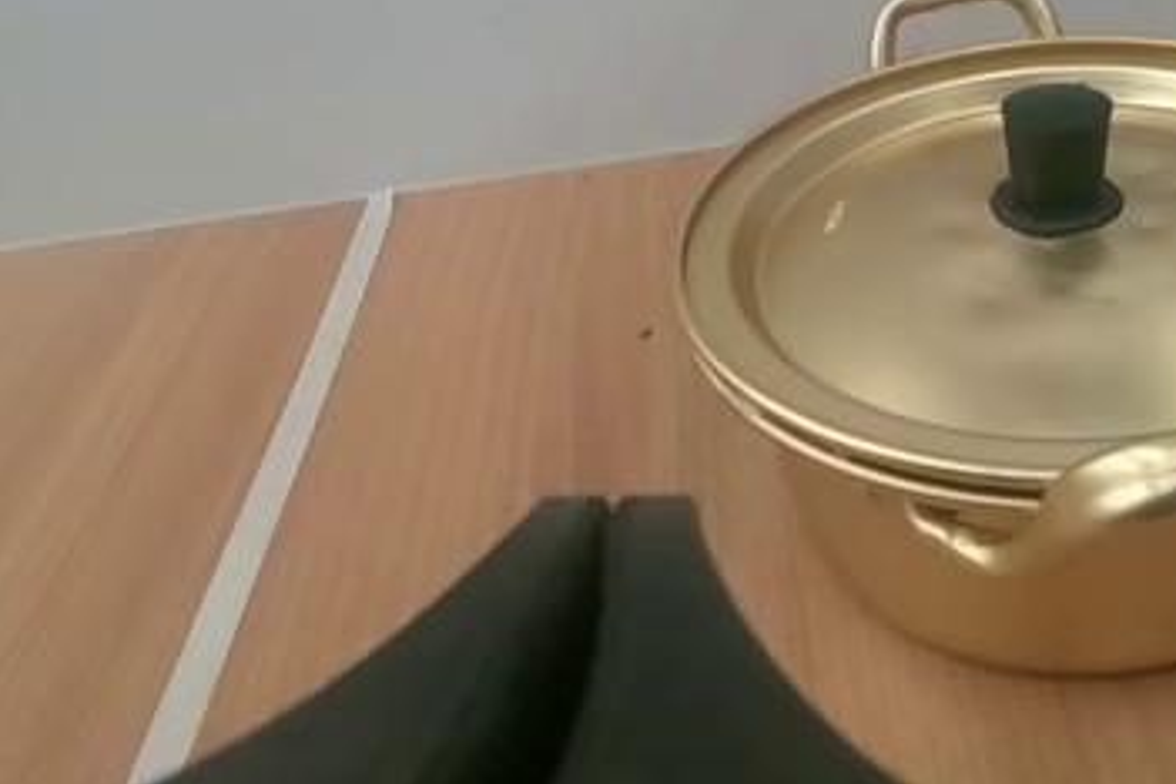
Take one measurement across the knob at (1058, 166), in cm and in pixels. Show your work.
Actual span ≈ 3.1 cm
Edge pixels: (1058, 85), (1058, 236)
Span in pixels = 236 − 85 = 151 px
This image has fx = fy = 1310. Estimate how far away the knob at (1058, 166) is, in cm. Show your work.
Distance from the camera = focal length × actual span ÷ span in pixels = 1310 × 3.1 ÷ 151 = 26.9 cm
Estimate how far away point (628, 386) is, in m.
0.378
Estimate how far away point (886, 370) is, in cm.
25.2
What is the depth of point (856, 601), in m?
0.297
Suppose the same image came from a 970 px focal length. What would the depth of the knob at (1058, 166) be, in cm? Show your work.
Distance from the camera = focal length × actual span ÷ span in pixels = 970 × 3.1 ÷ 151 = 19.9 cm
